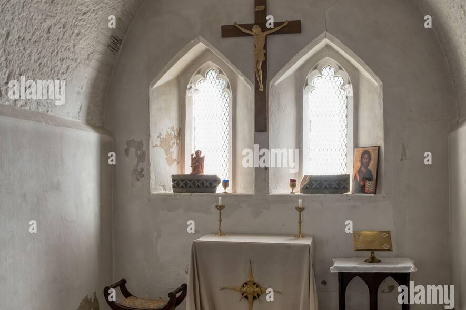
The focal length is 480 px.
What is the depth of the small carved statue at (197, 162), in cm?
537.1
